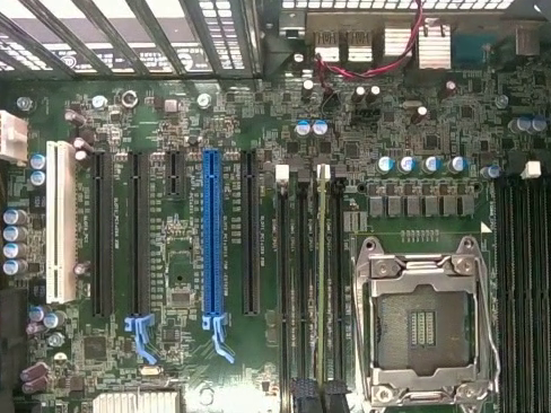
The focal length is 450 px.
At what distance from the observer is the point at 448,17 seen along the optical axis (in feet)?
0.74

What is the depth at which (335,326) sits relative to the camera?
0.24 m

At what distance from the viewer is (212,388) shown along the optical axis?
0.24 meters

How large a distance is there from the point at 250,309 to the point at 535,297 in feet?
0.53

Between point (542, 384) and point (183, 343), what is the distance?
20.3 cm

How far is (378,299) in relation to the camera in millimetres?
243

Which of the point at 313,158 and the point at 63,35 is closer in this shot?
the point at 63,35

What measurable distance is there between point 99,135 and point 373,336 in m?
0.19

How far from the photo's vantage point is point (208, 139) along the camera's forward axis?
25.5 centimetres

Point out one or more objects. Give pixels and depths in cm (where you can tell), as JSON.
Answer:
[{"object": "socket", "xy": [426, 326], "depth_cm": 24.2}, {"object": "ram", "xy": [321, 280]}]

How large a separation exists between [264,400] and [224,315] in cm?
5.3

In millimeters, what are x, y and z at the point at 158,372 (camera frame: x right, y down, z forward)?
(-65, 92, 244)

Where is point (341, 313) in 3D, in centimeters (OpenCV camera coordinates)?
(3.7, 6.0, 24.4)

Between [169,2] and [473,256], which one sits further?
[473,256]

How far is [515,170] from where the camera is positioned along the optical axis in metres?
0.23

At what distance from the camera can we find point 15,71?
0.811ft

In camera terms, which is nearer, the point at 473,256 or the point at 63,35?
the point at 63,35

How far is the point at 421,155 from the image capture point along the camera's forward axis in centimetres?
25.2
